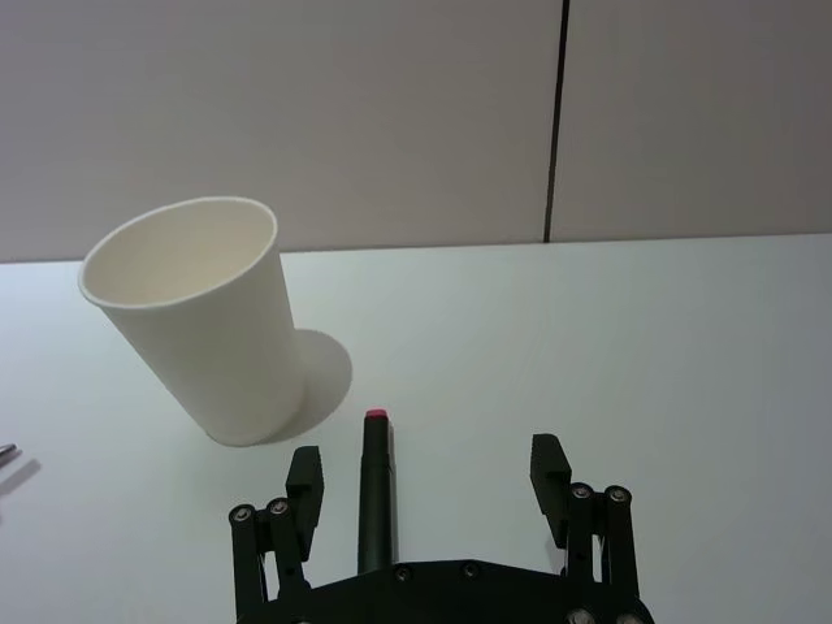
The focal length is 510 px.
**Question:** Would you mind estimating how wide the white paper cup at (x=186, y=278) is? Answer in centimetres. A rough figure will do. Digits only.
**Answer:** 8

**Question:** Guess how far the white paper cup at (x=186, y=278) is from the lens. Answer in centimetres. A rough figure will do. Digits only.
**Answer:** 28

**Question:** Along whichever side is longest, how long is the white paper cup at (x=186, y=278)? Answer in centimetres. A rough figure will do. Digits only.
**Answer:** 13

